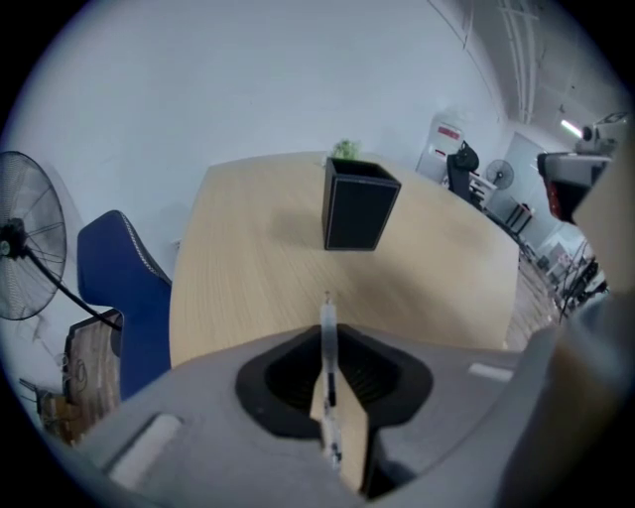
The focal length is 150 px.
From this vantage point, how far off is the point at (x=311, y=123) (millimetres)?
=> 632 mm
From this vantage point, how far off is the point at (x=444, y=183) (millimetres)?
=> 1095 mm
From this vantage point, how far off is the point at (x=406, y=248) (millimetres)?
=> 271 mm
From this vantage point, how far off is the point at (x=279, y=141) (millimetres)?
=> 636 mm
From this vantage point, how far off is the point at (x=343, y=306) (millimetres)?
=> 188 mm
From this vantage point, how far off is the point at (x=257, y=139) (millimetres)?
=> 583 mm
